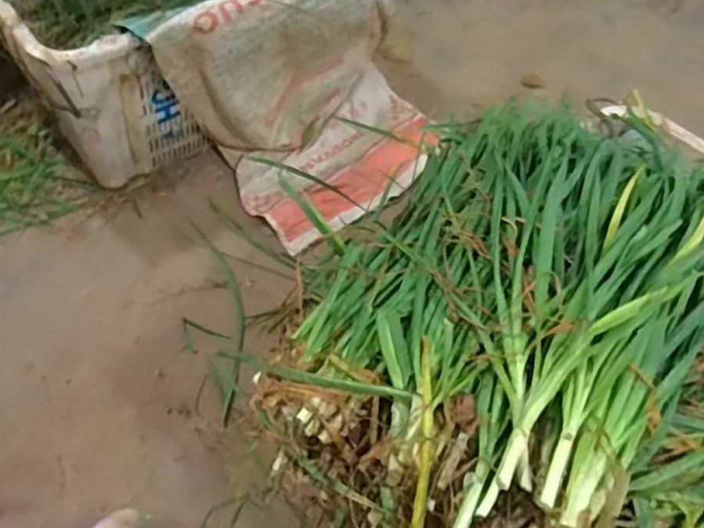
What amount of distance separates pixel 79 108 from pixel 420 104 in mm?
777

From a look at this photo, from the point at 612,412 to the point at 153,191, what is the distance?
3.243ft

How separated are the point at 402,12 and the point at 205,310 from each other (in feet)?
3.46

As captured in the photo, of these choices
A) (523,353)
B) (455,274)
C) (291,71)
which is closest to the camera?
(523,353)

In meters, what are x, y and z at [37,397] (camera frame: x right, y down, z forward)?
(-0.482, 0.202, 0.940)

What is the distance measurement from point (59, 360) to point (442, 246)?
711mm

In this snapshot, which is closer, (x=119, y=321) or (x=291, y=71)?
(x=119, y=321)

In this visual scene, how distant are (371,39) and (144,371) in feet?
2.55

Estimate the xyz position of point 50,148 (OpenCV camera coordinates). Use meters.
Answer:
(-0.642, -0.246, 1.259)

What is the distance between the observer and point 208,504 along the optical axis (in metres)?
0.88

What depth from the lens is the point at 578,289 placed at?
0.52 m

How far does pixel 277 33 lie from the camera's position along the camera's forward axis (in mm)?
1052

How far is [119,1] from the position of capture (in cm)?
127.2

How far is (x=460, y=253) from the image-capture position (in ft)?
1.84

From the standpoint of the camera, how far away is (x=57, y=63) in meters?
0.89

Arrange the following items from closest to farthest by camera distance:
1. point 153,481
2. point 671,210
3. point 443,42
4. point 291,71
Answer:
1. point 671,210
2. point 153,481
3. point 291,71
4. point 443,42

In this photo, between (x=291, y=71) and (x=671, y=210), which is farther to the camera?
(x=291, y=71)

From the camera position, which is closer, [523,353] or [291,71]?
[523,353]

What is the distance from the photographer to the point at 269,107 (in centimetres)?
117.5

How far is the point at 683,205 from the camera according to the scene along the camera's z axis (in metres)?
0.62

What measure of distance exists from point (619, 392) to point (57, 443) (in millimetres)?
786

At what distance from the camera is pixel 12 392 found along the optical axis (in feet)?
3.10

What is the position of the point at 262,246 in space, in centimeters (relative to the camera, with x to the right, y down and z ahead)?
(-16.7, -3.5, 112.4)
